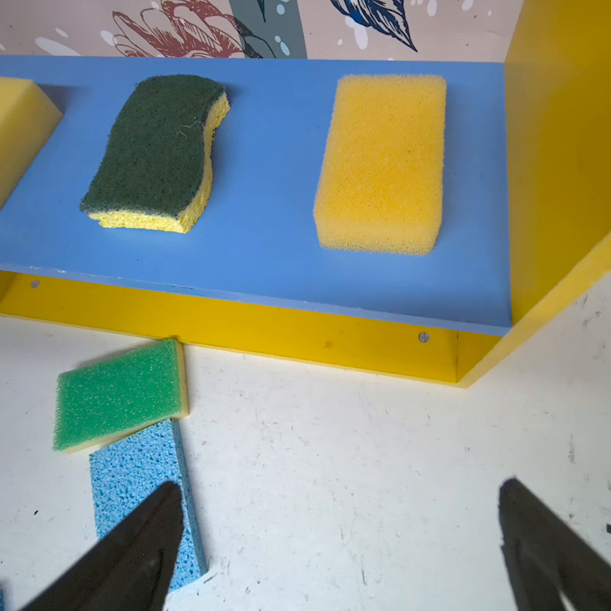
Query: If the image were mistakenly rotated a full 360 degrees, which side of centre would the blue sponge near (137,463) land on, right or left?
Result: left
Query: Suppose the image is mirrored so that its left and right trade places. Is the green sponge near (116,395) then on the left or right side?
Result: right
Query: Pulling the green sponge near (116,395) to centre it in the picture: is the leading edge its right or left side?
Result: right
